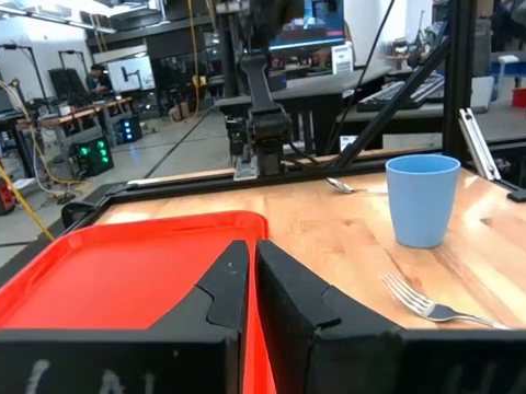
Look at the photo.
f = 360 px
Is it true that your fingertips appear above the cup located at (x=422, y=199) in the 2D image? no
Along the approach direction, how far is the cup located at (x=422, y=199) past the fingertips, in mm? 284 millimetres
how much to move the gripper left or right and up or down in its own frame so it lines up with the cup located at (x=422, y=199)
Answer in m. 0.221 metres to the right / 0.081 metres down
